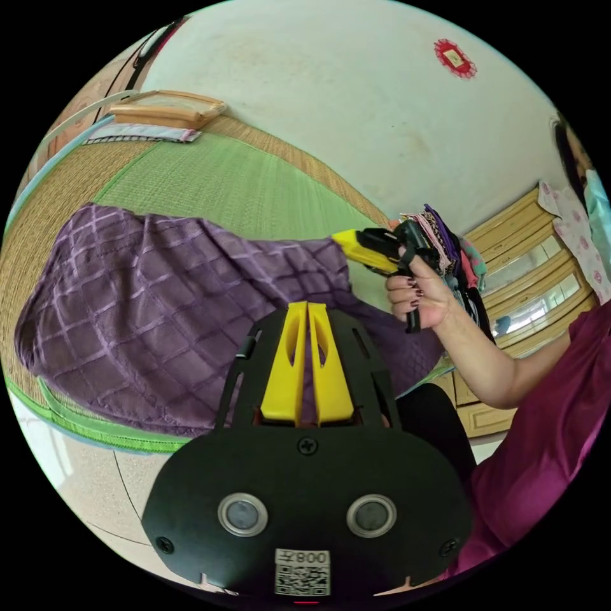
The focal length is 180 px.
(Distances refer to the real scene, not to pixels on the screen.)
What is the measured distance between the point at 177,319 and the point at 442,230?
5.404ft

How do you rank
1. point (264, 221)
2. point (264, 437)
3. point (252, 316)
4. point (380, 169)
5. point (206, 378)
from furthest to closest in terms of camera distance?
1. point (380, 169)
2. point (264, 221)
3. point (252, 316)
4. point (206, 378)
5. point (264, 437)

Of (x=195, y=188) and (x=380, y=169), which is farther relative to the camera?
(x=380, y=169)

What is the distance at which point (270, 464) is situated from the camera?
4.3cm

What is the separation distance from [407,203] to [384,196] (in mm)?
276

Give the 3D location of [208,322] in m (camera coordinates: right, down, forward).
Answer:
(-0.144, 0.017, 0.239)

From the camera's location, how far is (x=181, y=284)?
224 millimetres

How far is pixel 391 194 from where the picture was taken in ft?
4.247

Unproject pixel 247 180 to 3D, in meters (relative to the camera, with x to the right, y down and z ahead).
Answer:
(-0.196, -0.430, 0.482)

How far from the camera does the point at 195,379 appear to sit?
20.0cm

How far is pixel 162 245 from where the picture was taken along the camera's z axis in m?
0.217

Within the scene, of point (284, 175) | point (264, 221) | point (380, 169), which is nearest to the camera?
point (264, 221)

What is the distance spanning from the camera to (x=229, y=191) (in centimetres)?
41.4

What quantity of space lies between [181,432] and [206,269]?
0.240 meters

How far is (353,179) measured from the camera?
1.170 m

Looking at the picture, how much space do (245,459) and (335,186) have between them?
121.8 centimetres

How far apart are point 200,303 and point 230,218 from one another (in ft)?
0.857

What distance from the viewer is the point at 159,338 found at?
0.612ft

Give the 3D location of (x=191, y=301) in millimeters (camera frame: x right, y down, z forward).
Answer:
(-168, -14, 229)

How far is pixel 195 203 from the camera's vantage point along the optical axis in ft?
1.088

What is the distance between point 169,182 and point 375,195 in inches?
60.53

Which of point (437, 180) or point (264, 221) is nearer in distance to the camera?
point (264, 221)
